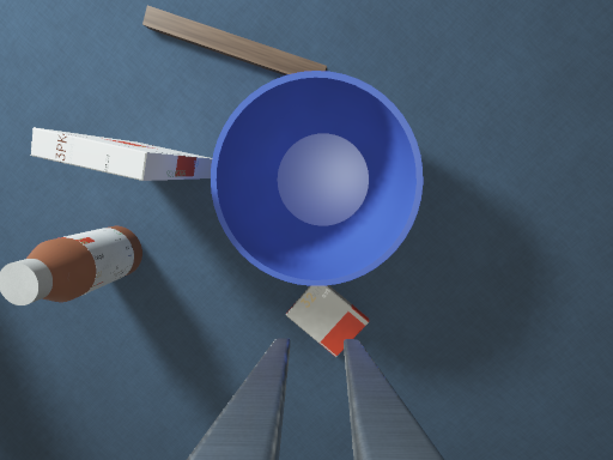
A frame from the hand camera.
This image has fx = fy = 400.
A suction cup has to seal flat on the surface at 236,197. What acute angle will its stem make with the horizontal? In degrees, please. roughly 15 degrees
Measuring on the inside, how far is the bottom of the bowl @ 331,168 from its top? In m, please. roughly 0.076 m
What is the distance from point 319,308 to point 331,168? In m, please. roughly 0.125 m
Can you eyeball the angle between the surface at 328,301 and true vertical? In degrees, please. roughly 90 degrees
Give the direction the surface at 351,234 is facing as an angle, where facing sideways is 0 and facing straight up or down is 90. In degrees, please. roughly 33 degrees
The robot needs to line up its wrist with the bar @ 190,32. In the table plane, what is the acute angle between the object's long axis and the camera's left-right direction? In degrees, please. roughly 19 degrees
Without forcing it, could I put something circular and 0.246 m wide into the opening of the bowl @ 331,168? no
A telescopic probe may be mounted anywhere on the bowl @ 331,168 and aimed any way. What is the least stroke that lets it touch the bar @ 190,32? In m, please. roughly 0.022 m
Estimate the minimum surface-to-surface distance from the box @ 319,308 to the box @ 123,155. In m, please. roughly 0.131 m
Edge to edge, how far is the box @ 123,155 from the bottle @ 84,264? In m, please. roughly 0.063 m
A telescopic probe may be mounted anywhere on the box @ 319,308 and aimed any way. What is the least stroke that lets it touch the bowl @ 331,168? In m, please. roughly 0.031 m
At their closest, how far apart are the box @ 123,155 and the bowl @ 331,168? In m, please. roughly 0.026 m
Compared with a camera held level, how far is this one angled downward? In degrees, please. roughly 79 degrees
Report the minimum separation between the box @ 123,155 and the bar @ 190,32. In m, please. roughly 0.087 m
